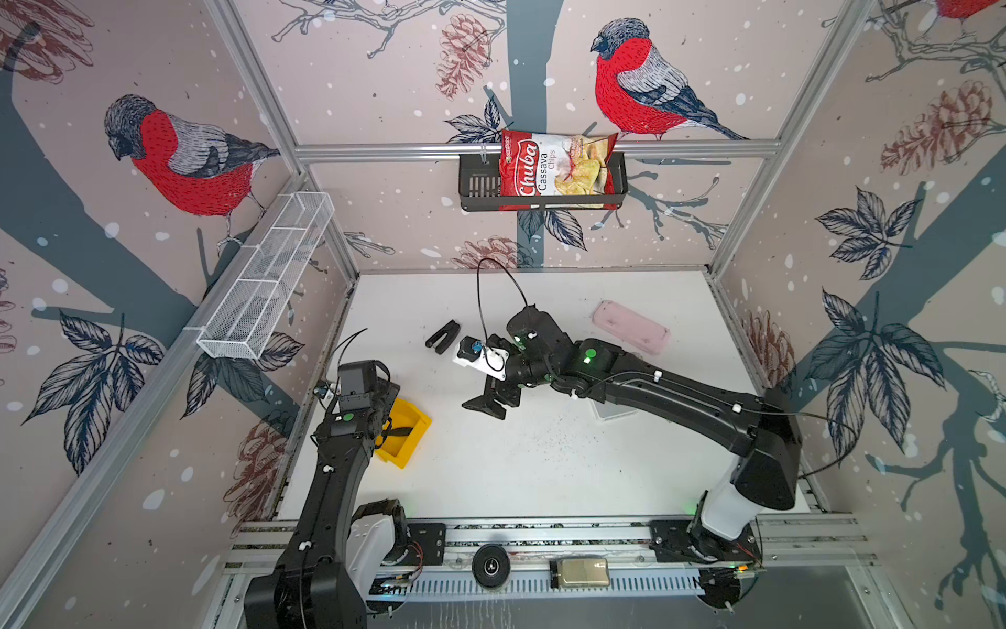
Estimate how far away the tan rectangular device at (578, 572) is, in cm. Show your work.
Actual span ≈ 10.7 cm
Edge pixels: (549, 573), (608, 570)
Apparent span = √((608 - 549)² + (573 - 570)²) = 59 px
Focal length ≈ 380 px
Depth = focal length · actual span / apparent span = 380 · 10.7 / 59 = 68.9 cm
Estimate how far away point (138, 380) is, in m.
0.577
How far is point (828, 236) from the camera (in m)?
0.814
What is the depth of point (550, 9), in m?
0.764
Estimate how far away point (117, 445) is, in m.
0.514
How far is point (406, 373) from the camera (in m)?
0.997
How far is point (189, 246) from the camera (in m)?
0.686
